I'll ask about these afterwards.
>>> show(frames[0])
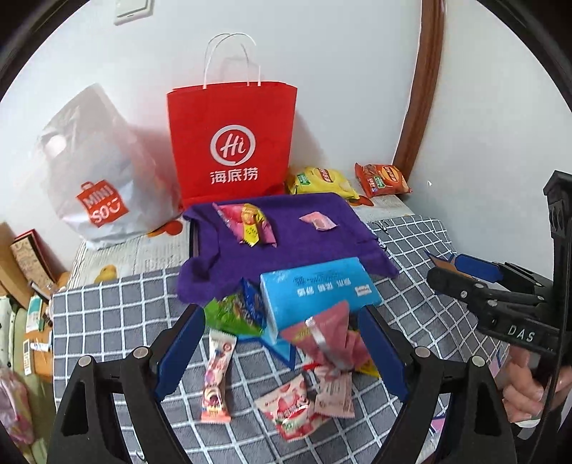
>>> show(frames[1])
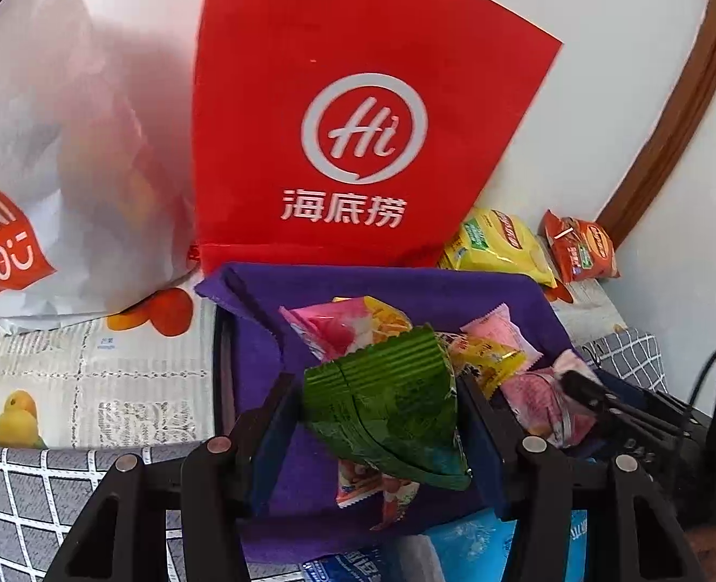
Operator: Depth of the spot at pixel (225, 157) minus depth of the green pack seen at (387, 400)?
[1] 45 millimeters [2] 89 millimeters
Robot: 2
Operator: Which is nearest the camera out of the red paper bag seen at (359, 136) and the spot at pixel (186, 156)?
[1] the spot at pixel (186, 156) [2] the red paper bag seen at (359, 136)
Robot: 2
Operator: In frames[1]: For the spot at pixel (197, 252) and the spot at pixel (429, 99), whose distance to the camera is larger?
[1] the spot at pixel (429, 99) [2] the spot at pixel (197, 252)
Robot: 2
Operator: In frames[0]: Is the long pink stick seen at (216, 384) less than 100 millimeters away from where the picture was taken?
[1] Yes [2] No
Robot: 2
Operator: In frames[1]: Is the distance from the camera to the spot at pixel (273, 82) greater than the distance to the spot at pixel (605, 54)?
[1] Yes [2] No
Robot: 2
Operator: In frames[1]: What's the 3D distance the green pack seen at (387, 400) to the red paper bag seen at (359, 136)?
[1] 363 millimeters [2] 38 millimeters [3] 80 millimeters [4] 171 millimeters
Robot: 4
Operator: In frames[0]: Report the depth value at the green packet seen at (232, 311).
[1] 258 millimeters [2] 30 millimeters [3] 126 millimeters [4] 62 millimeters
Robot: 1
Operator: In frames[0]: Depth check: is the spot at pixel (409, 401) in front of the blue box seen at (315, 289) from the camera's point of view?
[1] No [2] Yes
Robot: 2
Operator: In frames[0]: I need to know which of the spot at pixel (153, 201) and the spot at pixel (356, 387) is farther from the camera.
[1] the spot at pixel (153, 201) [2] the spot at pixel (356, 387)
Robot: 1
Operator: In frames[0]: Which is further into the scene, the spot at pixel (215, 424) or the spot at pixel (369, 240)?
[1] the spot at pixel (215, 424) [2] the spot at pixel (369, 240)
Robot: 2
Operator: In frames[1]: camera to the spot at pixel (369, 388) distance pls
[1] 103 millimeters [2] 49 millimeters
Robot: 1
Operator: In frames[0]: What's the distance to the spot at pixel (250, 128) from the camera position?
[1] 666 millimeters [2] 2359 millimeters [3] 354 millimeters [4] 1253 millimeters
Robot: 3
